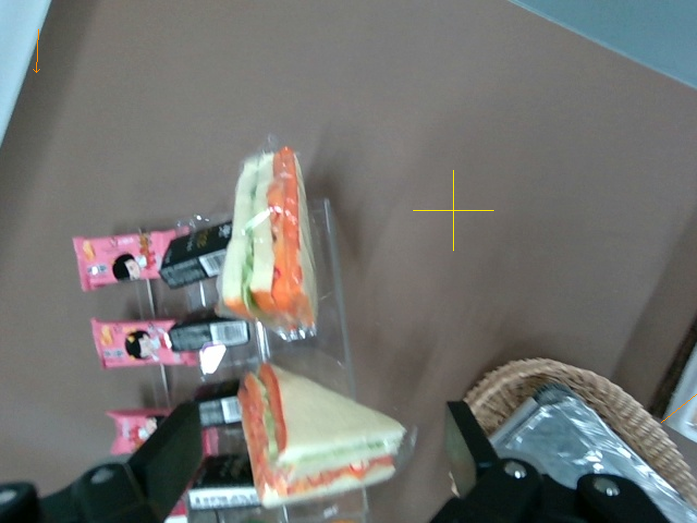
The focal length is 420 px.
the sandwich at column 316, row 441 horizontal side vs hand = Left
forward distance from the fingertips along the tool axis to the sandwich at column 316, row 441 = 11.6 cm
